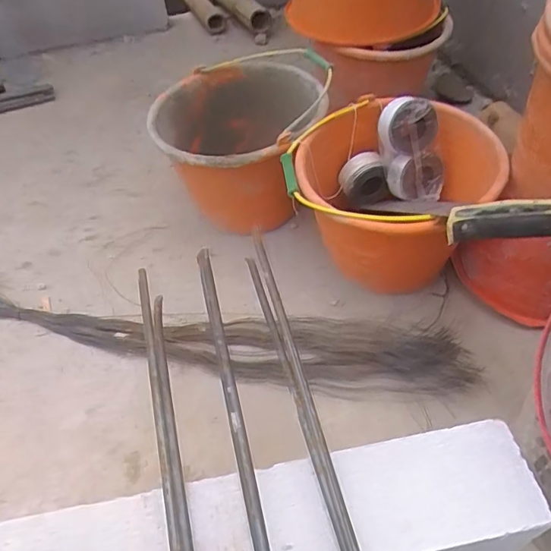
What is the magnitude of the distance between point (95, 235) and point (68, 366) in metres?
0.307

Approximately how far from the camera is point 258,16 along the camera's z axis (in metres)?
1.408

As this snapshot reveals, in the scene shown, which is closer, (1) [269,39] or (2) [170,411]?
(2) [170,411]

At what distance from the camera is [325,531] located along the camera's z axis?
0.446 meters

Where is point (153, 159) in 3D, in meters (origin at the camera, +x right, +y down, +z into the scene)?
(-0.279, -0.267, 1.154)

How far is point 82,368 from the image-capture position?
84.0 cm

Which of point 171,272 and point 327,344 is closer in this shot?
point 327,344

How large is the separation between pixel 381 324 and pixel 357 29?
64.9 centimetres

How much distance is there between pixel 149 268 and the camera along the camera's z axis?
0.993 m

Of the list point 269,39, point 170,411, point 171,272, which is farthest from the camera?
point 269,39

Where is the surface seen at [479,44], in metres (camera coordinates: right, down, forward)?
(0.509, -0.578, 1.257)

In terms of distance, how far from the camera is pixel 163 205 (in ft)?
3.446

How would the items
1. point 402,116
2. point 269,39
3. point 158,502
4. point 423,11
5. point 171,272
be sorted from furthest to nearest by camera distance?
point 269,39 → point 423,11 → point 171,272 → point 402,116 → point 158,502

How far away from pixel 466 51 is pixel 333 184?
2.231ft

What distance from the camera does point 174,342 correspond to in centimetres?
84.9

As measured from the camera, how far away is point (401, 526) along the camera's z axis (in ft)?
1.471

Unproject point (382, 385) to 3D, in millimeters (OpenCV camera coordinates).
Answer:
(162, 165, 758)

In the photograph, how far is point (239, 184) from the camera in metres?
0.857

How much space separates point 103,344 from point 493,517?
638 mm

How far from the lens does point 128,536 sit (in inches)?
17.85

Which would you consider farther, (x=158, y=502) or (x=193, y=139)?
(x=193, y=139)

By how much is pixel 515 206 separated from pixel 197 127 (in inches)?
26.70

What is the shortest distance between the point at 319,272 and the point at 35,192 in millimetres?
741
